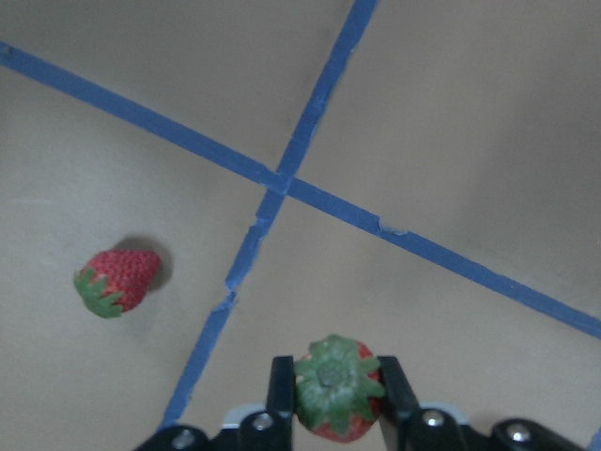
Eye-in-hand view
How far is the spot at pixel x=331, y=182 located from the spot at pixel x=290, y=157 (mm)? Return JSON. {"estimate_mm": 24}
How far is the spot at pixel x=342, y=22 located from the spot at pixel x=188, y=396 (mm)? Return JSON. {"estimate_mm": 212}
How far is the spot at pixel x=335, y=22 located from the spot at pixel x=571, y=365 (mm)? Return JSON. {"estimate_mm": 229}
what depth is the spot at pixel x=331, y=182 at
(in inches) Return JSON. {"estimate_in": 8.6}
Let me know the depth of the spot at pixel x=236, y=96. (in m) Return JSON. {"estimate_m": 0.206}
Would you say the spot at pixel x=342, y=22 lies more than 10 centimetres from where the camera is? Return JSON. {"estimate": true}
